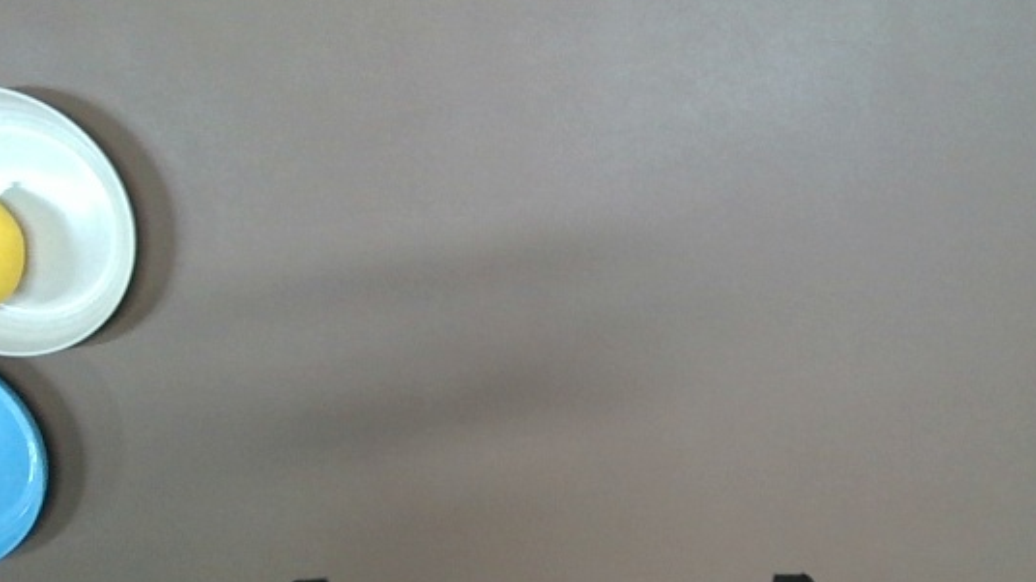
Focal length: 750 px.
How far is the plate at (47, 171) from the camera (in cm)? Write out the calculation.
Physical size ~ 17.9 cm
Opposite edges: (57, 113), (57, 349)
Apparent size = 349 - 113 = 236 px
Distance = focal length * physical size / apparent size = 750 * 17.9 / 236 = 56.9 cm
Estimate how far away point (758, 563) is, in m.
0.620
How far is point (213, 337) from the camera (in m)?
0.586
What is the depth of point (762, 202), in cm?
55.4
